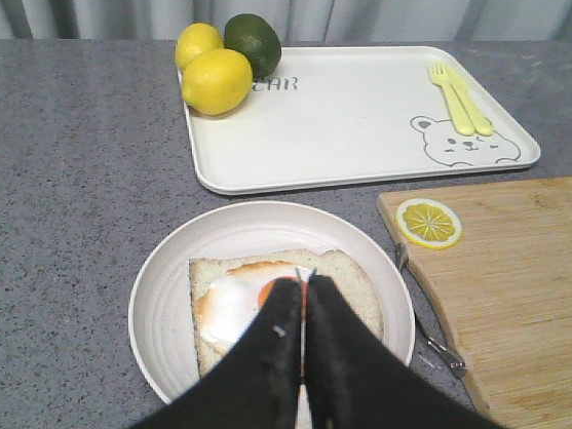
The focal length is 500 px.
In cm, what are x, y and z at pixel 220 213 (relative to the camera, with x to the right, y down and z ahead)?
(-5.4, -0.1, 41.7)

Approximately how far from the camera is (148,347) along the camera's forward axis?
1.105 ft

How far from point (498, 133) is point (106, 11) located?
20.37 inches

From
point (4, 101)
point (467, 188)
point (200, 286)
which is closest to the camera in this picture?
point (200, 286)

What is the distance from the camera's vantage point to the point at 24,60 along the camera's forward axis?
595mm

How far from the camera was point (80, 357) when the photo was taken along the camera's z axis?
345 mm

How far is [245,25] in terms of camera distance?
580mm

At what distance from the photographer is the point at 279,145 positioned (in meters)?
0.526

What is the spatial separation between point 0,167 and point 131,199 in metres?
0.124

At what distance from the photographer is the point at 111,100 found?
0.557 m

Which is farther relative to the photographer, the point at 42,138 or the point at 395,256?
the point at 42,138

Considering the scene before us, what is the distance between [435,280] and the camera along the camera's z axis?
400mm

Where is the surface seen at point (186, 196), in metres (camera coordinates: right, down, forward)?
(-0.091, -0.017, 0.463)

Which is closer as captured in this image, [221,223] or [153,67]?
[221,223]

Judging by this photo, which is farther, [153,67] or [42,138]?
[153,67]

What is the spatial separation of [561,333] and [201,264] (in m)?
0.274

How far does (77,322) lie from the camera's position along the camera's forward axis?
0.363 metres

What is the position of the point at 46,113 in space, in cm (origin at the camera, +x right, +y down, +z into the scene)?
(-24.6, -10.5, 52.7)

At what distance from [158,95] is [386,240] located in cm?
30.7

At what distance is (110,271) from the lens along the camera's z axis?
0.396 meters

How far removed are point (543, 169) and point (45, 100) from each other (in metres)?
0.544

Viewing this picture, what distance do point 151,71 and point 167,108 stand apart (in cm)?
8.1

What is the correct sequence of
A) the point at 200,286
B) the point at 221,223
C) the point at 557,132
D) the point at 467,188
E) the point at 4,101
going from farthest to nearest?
the point at 557,132 → the point at 4,101 → the point at 467,188 → the point at 221,223 → the point at 200,286
